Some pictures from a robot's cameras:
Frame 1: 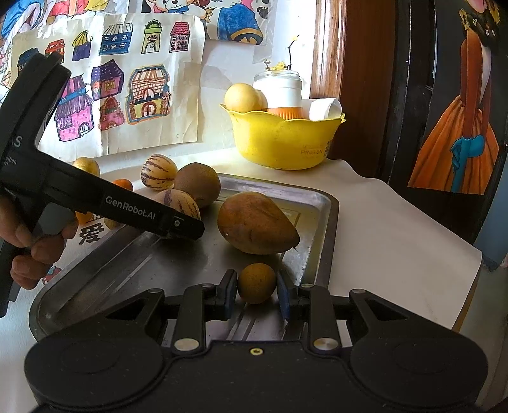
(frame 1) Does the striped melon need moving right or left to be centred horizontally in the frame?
right
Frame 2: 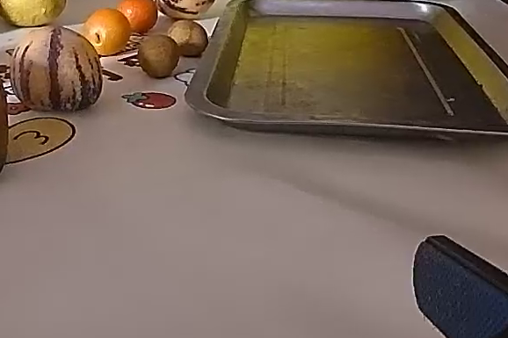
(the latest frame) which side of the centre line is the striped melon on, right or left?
left
